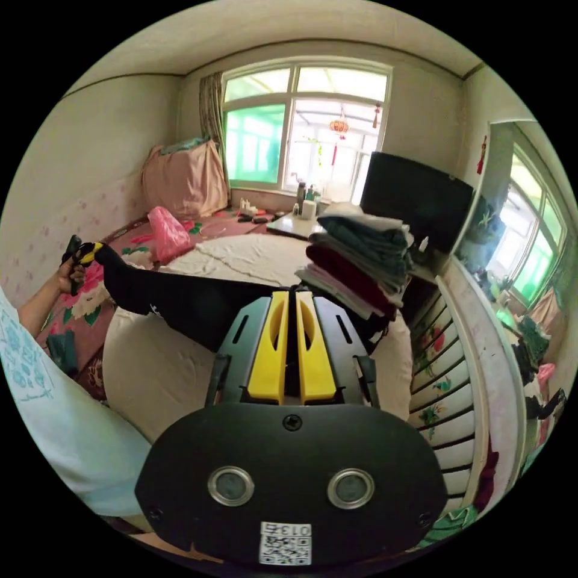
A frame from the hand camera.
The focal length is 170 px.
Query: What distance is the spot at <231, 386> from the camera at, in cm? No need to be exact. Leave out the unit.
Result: 6
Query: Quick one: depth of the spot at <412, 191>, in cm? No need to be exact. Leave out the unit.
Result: 83
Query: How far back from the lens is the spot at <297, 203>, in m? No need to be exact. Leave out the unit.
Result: 1.32
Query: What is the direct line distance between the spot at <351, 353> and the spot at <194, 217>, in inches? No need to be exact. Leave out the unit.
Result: 71
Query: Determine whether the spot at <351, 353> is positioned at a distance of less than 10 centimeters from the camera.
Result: yes
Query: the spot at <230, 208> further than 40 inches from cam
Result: yes
